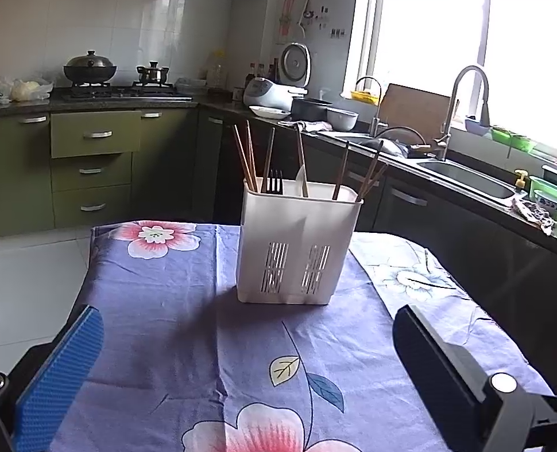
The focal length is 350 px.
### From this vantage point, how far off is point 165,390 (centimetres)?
Approximately 30.7 cm.

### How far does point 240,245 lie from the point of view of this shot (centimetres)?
42.8 cm.

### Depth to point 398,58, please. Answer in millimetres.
Approximately 1682 mm.

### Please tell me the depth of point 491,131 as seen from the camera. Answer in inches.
Depth: 50.5 in.

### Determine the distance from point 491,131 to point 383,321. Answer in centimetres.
I get 124.0 cm.

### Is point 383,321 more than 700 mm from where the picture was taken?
No.

